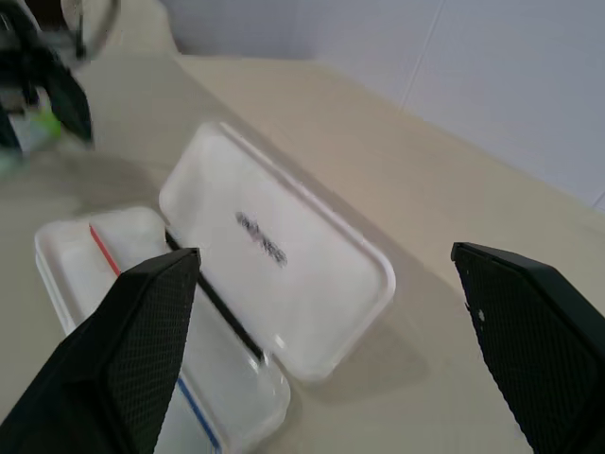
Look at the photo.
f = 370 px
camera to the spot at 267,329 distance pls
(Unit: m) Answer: The camera is 0.243m from the spot at 267,329.
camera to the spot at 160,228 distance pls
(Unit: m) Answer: The camera is 0.302m from the spot at 160,228.
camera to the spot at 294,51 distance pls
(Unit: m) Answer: The camera is 0.869m from the spot at 294,51.
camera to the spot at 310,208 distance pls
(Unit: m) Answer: The camera is 0.234m from the spot at 310,208.
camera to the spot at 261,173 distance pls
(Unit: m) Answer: The camera is 0.260m from the spot at 261,173.
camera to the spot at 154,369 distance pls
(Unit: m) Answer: The camera is 0.070m from the spot at 154,369.
